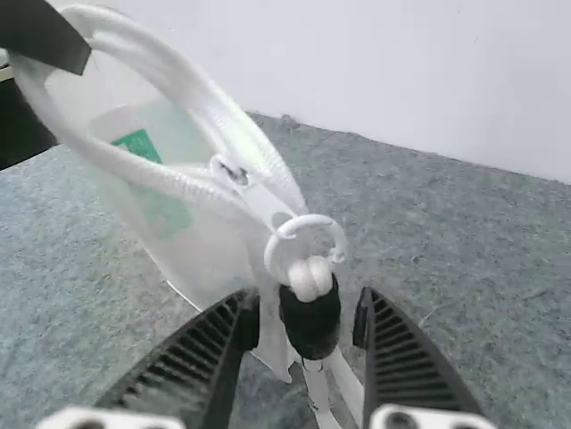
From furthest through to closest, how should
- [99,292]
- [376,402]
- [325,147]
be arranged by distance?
[325,147], [99,292], [376,402]

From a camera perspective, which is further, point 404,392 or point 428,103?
point 428,103

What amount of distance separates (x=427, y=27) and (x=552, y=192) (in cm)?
20.7

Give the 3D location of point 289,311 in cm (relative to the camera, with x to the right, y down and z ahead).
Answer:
(-0.1, 3.0, 12.4)

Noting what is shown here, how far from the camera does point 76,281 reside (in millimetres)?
362

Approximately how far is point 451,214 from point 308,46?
271 millimetres

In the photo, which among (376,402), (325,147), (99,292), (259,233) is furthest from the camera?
(325,147)

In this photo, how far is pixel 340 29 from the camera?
1.516 feet

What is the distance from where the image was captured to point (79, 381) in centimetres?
28.5

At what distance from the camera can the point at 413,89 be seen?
0.453 metres

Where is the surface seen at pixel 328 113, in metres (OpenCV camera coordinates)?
(0.048, -0.138, 0.551)

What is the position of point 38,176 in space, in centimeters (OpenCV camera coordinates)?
(-32.5, -4.9, 51.4)

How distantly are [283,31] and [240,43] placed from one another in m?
0.085

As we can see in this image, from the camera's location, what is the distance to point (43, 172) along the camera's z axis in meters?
0.521

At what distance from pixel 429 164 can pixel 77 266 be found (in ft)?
1.263

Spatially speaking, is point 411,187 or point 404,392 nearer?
point 404,392

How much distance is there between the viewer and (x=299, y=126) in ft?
1.911

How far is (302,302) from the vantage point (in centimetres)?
12.3

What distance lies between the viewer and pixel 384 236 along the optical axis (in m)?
0.380

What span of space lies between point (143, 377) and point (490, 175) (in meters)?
0.434

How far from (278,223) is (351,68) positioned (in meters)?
0.411

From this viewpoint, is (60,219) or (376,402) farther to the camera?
(60,219)

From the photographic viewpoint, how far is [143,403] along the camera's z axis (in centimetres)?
7.9
